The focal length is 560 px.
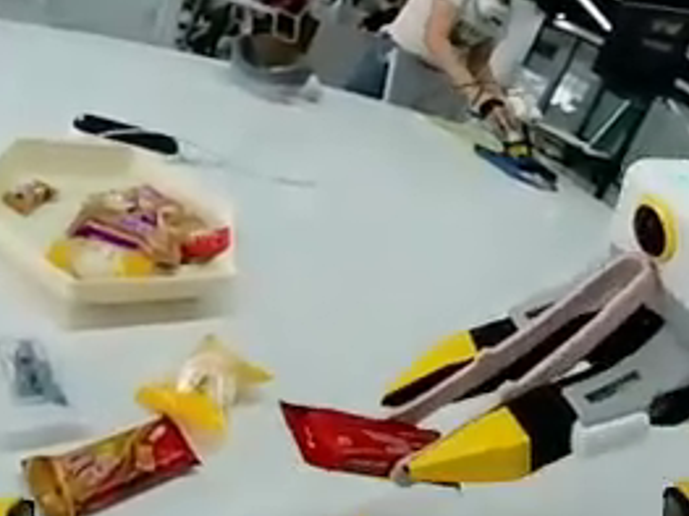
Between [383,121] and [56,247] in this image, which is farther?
[383,121]

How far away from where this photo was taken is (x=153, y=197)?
434 millimetres

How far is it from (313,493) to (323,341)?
145mm

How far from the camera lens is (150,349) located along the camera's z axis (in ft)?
1.066

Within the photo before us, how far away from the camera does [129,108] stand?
672 mm

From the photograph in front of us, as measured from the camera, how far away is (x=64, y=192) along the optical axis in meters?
0.410

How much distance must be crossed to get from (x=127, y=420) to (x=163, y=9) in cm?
104.0

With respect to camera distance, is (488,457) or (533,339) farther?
(533,339)

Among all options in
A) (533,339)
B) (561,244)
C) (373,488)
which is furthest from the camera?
(561,244)

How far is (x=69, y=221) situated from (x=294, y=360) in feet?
0.663

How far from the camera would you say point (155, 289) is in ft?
1.132

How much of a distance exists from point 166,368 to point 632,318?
0.254 meters

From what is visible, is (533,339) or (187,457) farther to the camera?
(187,457)

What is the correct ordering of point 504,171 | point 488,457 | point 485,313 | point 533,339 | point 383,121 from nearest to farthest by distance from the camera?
point 488,457 < point 533,339 < point 485,313 < point 383,121 < point 504,171

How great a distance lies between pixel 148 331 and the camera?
0.337m

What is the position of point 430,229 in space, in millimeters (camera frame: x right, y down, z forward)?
(115, -38, 735)

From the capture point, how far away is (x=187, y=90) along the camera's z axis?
2.786 ft

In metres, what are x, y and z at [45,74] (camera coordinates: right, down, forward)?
(-0.414, -0.251, 0.660)

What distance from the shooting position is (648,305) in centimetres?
19.3

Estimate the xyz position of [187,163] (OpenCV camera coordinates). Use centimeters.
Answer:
(-17.3, -10.3, 58.7)

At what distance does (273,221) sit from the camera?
555 mm

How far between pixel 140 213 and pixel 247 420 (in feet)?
0.611

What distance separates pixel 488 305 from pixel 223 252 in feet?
1.030
